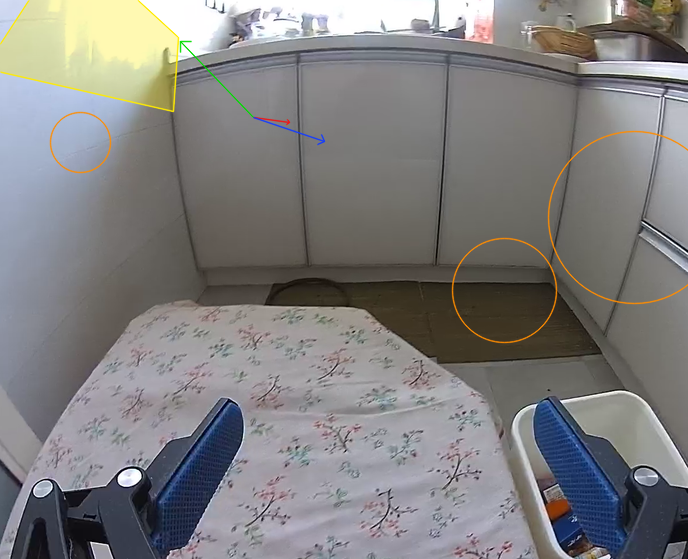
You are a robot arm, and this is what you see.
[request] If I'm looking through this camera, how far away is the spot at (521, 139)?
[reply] 878 mm
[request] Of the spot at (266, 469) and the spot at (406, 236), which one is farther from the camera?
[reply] the spot at (406, 236)
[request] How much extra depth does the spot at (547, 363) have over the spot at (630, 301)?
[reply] 160 mm
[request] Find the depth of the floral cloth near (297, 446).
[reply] 364 mm
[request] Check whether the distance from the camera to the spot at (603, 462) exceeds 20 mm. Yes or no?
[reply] yes
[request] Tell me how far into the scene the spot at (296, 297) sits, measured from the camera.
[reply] 1118 mm
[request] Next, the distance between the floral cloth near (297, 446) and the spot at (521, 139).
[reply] 952 mm
